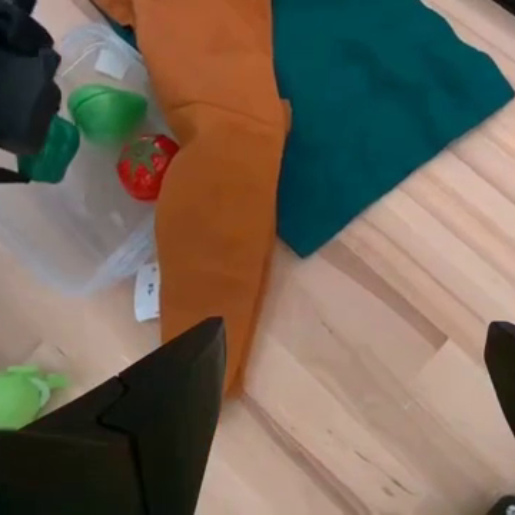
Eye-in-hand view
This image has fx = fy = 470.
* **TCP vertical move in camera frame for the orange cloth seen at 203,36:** up
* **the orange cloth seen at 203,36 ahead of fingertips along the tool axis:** 33.1 centimetres
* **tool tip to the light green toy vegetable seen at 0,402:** 34.1 centimetres
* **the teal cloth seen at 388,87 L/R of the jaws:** right
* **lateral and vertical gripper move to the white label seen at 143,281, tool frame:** left by 14.7 centimetres and down by 9.4 centimetres
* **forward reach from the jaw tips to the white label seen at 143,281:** 25.7 centimetres
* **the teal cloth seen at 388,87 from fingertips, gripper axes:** right by 5.7 centimetres, up by 5.6 centimetres and forward by 32.6 centimetres
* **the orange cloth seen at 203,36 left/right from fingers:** left by 9.9 centimetres
